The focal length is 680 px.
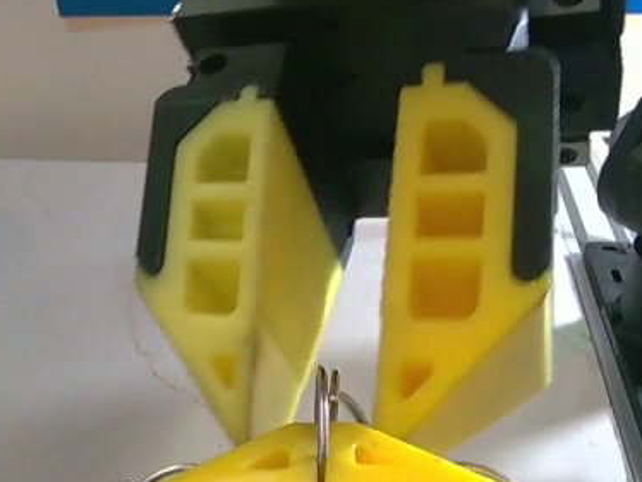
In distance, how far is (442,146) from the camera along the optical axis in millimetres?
115

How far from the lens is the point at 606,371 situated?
0.406 metres

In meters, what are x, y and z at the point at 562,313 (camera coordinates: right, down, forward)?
(0.159, 0.047, 0.450)

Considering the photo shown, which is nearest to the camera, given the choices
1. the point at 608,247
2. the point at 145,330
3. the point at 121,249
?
the point at 145,330

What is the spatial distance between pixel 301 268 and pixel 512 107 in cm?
5.2

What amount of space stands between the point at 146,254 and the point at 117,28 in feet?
2.101

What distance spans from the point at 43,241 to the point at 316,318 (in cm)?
47.1

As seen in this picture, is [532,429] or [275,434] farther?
[532,429]

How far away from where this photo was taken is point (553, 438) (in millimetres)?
365

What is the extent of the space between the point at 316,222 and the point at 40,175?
586mm

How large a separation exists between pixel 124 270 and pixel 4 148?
382 mm

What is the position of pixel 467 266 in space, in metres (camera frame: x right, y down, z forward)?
(0.023, 0.004, 0.105)

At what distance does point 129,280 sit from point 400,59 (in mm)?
407

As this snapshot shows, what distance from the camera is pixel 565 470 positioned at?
0.348m

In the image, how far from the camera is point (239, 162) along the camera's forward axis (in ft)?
0.415

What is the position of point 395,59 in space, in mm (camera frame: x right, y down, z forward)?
(15, -37, 135)

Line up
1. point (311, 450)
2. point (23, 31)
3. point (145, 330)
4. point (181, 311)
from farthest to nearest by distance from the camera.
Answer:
point (23, 31) → point (145, 330) → point (181, 311) → point (311, 450)

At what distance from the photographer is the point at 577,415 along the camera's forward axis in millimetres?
377

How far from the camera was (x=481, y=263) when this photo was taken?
0.104 meters

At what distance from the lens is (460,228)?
0.364 ft

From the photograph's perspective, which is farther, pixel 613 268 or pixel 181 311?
pixel 613 268

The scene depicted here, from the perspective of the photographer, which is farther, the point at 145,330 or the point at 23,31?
the point at 23,31

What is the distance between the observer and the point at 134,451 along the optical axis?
14.52 inches
